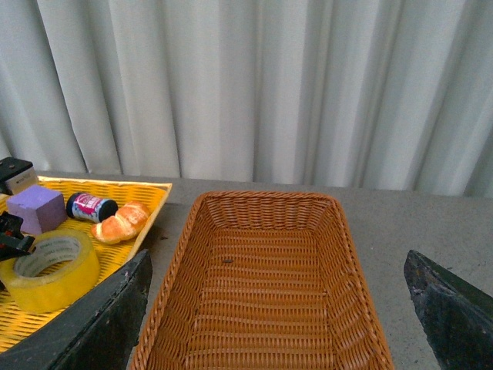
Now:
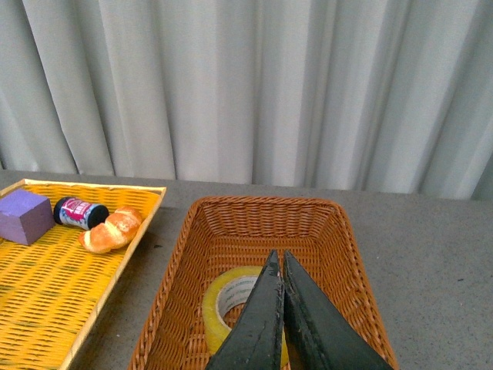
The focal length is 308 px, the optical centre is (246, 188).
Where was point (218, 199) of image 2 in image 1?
[221, 193]
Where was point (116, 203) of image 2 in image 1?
[125, 198]
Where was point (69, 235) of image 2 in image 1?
[81, 228]
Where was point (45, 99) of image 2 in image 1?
[57, 101]
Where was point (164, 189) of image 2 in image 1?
[170, 185]
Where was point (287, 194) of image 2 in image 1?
[286, 190]
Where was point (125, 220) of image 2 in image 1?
[134, 213]
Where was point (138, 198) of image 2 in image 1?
[145, 194]
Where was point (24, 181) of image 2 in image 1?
[38, 178]
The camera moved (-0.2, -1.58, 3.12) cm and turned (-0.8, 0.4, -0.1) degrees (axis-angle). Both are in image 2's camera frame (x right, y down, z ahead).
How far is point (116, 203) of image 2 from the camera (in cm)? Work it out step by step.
Same point in image 1: (125, 198)
Lens distortion: small
Corrected for the turn = (125, 198) rotated by (0.8, -0.4, 0.1) degrees = (123, 194)
Parallax in y = 194 - 203 = -9 px, too small to triangulate
Depth by eye ~ 54.6 cm
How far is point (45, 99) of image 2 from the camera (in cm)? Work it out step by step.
Same point in image 1: (57, 101)
Lens distortion: small
Corrected for the turn = (57, 101) rotated by (0.8, -0.4, 0.1) degrees = (53, 96)
Parallax in x = 53 - 45 = 8 px, too small to triangulate
Depth by eye ~ 60.6 cm
